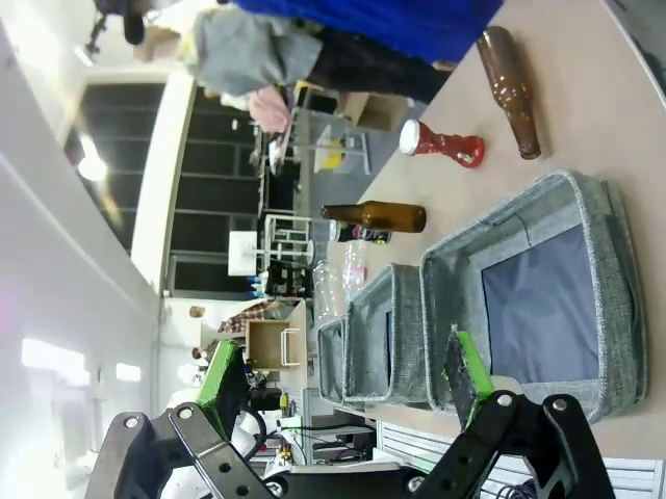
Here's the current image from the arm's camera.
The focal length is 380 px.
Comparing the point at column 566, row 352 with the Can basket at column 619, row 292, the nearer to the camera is the Can basket at column 619, row 292.
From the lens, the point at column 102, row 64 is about 3.91 m away.
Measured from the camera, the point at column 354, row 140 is 3.35 m away.
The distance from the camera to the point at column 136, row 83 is 4.56 m.
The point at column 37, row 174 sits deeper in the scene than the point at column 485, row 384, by 1.81 m.
